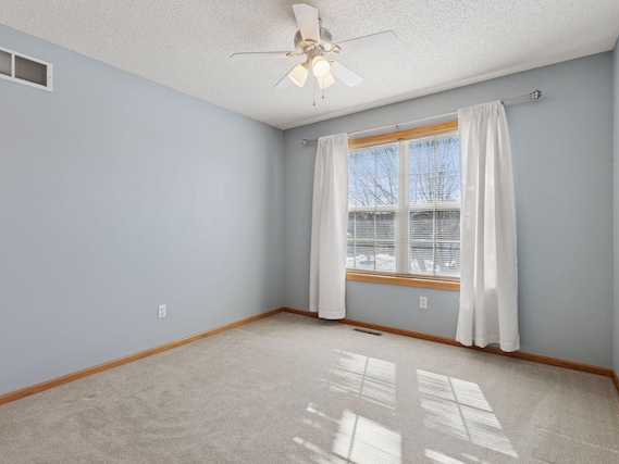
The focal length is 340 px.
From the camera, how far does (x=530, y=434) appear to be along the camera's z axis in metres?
1.89

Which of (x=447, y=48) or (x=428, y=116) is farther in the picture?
(x=428, y=116)

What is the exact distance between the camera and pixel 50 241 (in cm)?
249

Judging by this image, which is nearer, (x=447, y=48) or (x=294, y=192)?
(x=447, y=48)

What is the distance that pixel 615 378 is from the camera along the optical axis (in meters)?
2.47

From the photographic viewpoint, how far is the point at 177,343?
3.34 metres

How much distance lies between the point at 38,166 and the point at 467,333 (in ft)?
12.2

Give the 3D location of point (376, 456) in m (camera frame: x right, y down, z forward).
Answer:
(0.35, 1.16, 1.72)

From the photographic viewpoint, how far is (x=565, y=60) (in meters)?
2.73

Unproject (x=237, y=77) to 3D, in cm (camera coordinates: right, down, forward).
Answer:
(-65, -140, 305)

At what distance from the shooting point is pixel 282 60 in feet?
8.96

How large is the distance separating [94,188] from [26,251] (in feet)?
2.15

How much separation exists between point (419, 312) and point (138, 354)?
2.75 m

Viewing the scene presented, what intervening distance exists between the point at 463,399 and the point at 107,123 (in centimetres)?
348

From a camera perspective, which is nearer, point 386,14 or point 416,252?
point 386,14

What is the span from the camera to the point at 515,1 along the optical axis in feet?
6.72

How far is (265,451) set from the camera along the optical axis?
1.77 m

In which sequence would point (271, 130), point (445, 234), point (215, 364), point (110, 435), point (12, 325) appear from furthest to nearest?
point (271, 130)
point (445, 234)
point (215, 364)
point (12, 325)
point (110, 435)

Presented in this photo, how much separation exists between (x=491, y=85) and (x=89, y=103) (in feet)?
11.4

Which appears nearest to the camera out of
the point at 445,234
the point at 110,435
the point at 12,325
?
the point at 110,435

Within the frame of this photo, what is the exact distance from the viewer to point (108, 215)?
283 cm

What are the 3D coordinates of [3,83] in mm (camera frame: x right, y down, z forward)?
(-2072, -1011, 2295)

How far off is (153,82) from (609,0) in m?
3.48
